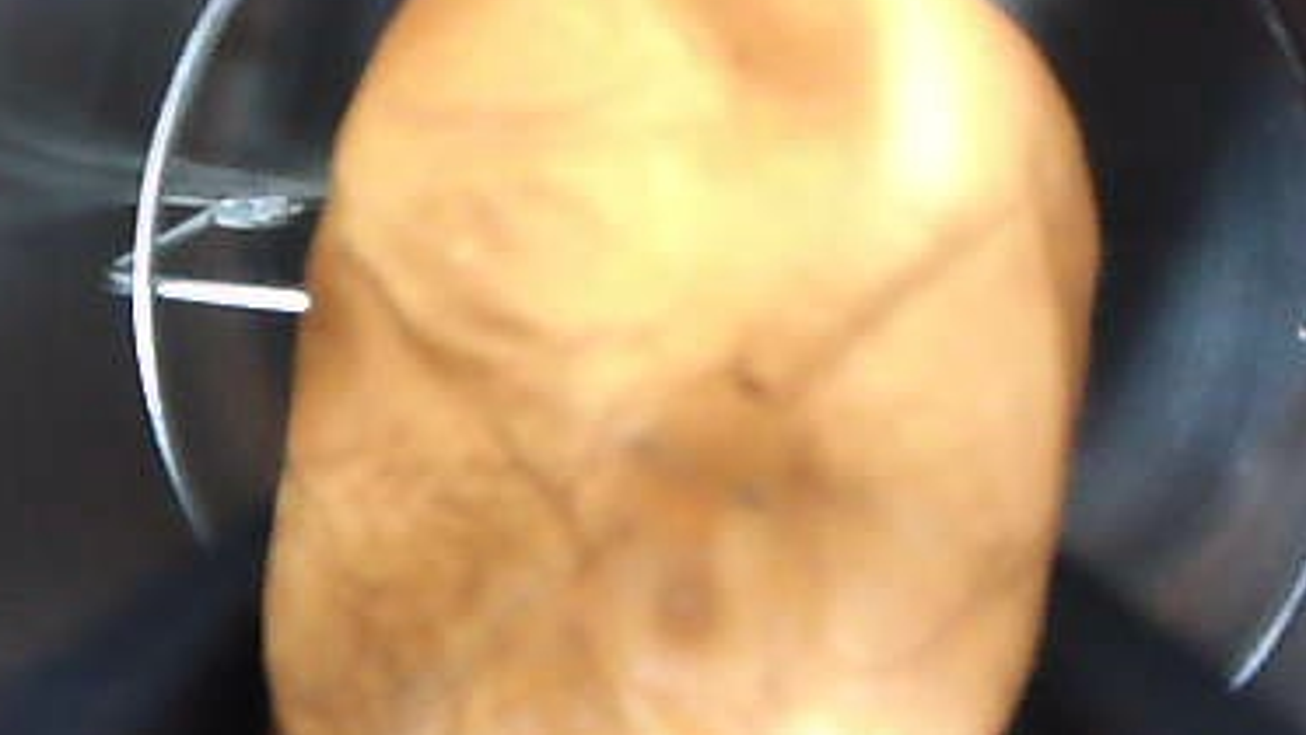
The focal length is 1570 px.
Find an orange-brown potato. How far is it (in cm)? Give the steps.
Location: (695, 484)
Opposite edges: (292, 414), (1058, 521)
Apparent size = sqrt((1058 - 292)^2 + (521 - 414)^2) = 773 px
Physical size ≈ 4.7 cm
Depth = focal length * physical size / apparent size = 1570 * 4.7 / 773 = 9.5 cm
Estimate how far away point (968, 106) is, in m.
0.095
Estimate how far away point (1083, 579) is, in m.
0.103
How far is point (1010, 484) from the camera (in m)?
0.091
